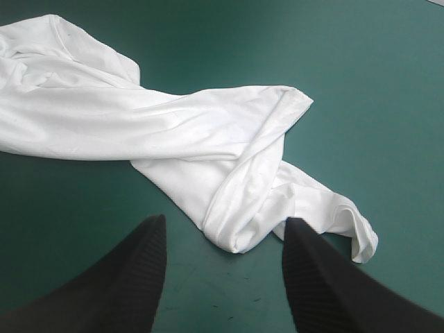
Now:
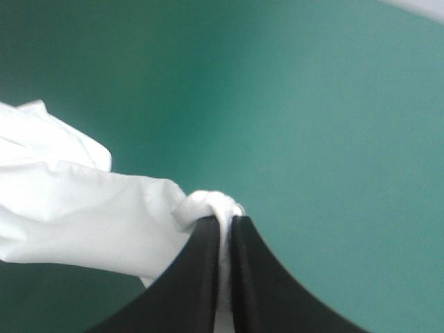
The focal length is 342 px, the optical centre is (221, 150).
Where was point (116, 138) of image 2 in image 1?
[139, 55]
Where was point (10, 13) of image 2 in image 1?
out of view
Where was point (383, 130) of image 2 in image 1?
[365, 56]
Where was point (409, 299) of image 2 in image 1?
[392, 181]
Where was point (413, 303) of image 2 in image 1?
[395, 184]
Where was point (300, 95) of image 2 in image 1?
[297, 29]
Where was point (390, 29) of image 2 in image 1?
out of view
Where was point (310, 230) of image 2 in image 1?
[309, 129]
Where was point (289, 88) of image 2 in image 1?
[288, 23]
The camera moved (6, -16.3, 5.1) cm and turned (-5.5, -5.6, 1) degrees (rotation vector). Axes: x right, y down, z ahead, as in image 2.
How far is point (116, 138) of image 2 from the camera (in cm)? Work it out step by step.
Match in image 1: (139, 55)
Lens distortion: small
Corrected for the turn = (139, 55) rotated by (5.5, 5.6, -1) degrees = (170, 22)
Disparity in y = 22 − 138 = -116 px
Pixels from centre = 22 − 150 = -128 px
Depth = (focal length × move down − pixels from centre × move ahead) ÷ disparity = (342 × (-16.3) − (-128) × 5.1) ÷ (-116) = (-5574.6 − (-652.8)) ÷ (-116) = -4921.8 ÷ (-116) = 42.4 cm
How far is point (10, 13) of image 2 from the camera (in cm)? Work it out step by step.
Match in image 1: out of view, so can't triangulate
Estimated depth ≈ 47.6 cm
